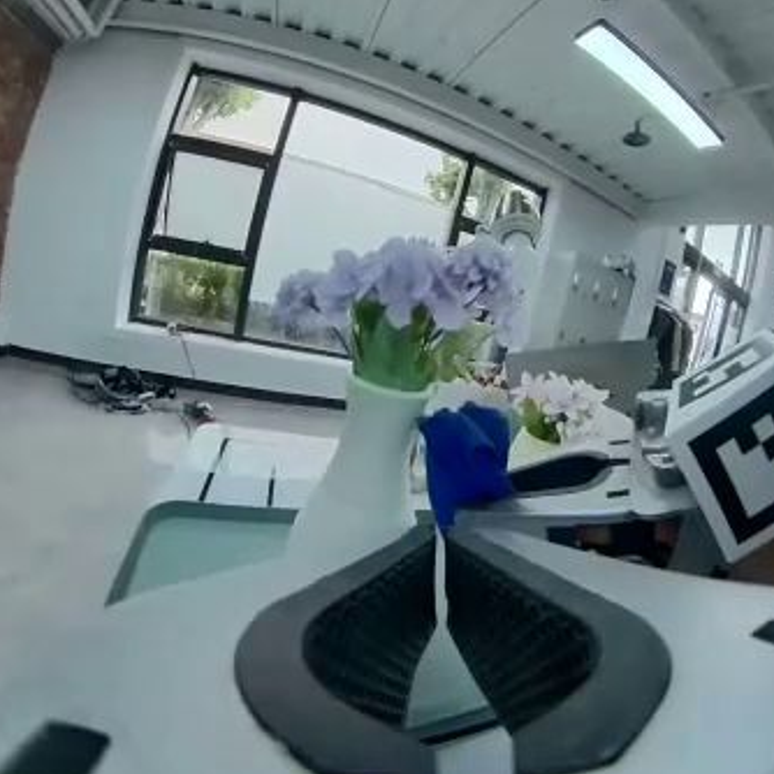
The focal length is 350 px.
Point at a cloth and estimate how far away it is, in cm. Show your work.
Position in the image: (466, 441)
Edge pixels: (428, 469), (506, 459)
Apparent size = √((506 − 428)² + (469 − 459)²) = 79 px
Real size ≈ 4.5 cm
Distance = focal length × real size ÷ apparent size = 350 × 4.5 ÷ 79 = 19.9 cm
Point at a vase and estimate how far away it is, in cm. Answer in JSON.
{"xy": [358, 508], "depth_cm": 22.4}
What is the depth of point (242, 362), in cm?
247.8
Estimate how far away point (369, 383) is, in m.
0.212
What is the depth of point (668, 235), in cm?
402.3
